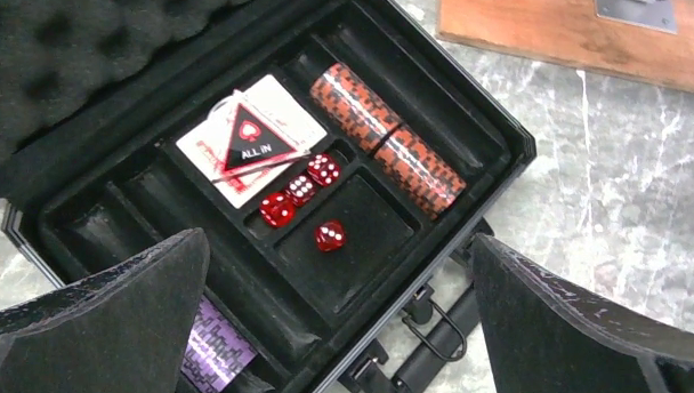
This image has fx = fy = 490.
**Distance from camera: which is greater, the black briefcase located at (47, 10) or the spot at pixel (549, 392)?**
black briefcase located at (47, 10)

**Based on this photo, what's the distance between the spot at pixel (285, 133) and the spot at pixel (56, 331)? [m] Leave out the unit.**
0.299

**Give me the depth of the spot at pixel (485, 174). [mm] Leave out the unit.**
381

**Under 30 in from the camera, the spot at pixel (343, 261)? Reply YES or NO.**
YES

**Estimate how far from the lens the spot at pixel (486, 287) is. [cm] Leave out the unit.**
13.0

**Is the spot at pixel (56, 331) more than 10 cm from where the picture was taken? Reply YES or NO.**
NO

